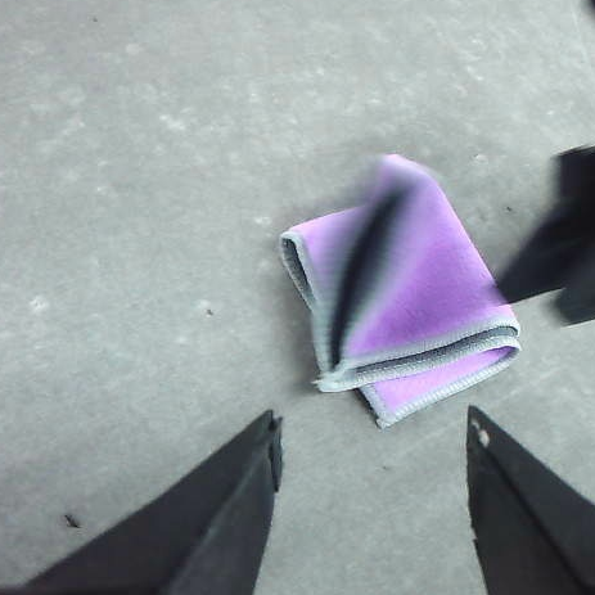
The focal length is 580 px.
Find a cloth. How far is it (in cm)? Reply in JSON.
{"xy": [413, 324], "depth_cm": 31.7}
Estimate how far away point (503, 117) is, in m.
0.462
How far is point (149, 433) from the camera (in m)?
0.272
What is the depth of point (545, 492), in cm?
9.2
